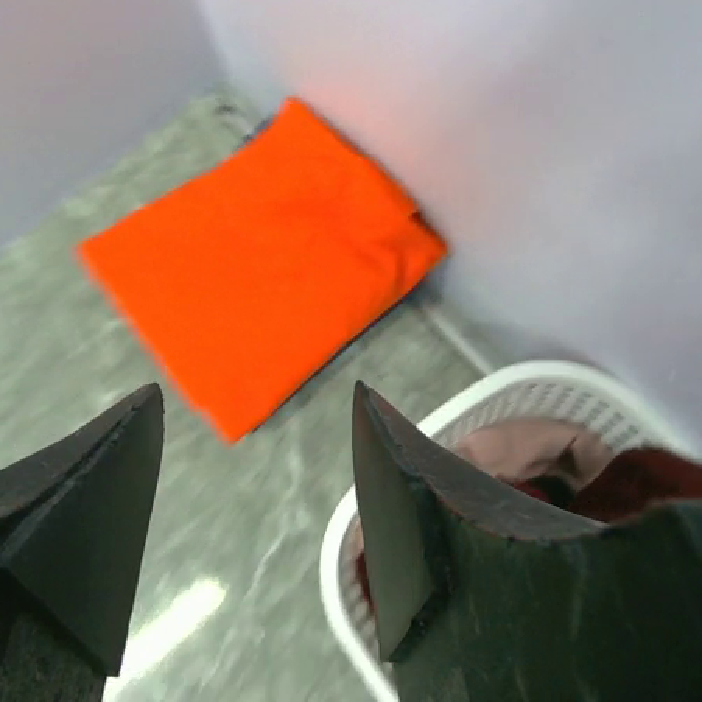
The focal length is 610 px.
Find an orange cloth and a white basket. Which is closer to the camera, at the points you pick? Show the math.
Orange cloth: at (245, 274), depth ≈ 49.1 cm
White basket: at (570, 391), depth ≈ 41.1 cm
Depths: 41.1 < 49.1
Closer to the camera: white basket
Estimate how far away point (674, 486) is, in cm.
36.7
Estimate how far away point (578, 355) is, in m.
0.41
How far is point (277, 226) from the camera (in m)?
0.50
